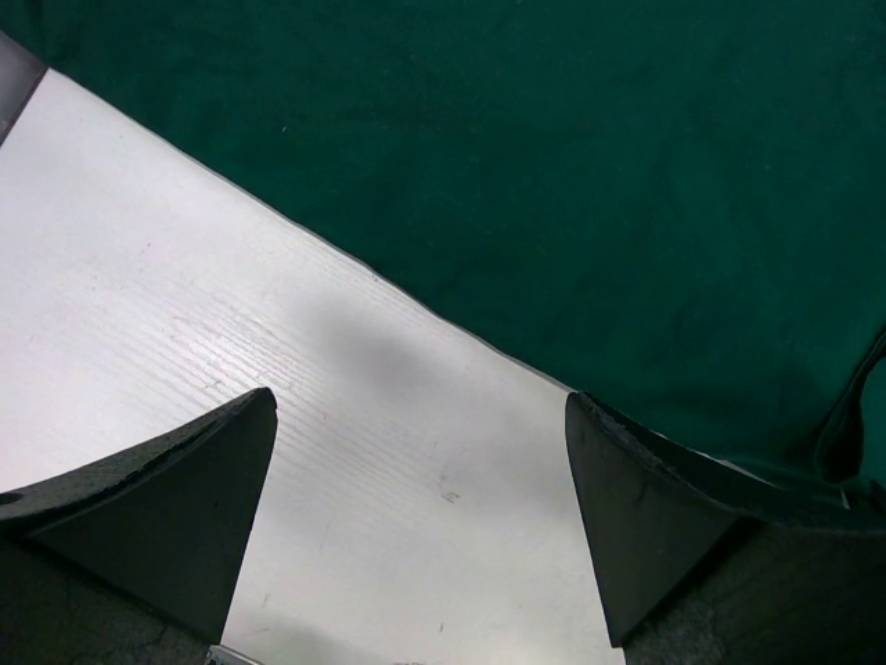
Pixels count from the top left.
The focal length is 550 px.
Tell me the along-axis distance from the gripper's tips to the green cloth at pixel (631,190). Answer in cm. 16cm.
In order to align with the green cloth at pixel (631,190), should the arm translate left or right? Right.
